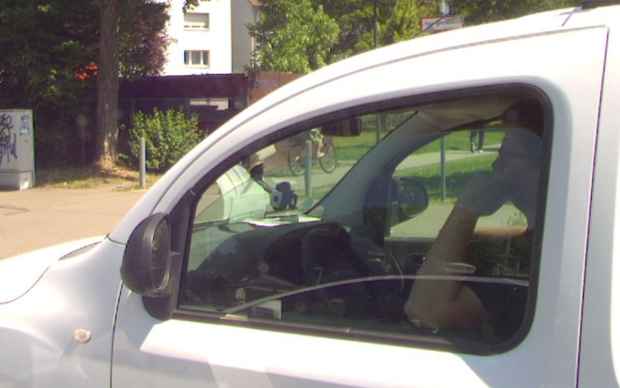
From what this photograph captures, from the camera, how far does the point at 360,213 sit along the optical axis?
3.40 m

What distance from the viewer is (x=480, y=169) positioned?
1.91 meters

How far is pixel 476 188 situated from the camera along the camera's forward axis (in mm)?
1919

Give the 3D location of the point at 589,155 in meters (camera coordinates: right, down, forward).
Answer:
(0.54, -0.08, 1.64)

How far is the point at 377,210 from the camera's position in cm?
346

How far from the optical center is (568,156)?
5.35 ft

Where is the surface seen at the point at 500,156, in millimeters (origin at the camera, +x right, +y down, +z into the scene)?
(430, -88, 1906)

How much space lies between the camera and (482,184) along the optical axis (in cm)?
194

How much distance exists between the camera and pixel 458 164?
1712 mm

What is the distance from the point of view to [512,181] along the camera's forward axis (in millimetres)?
1987

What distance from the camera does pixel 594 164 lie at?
5.33 feet

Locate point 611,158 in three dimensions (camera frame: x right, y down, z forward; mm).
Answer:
(578, -72, 1641)
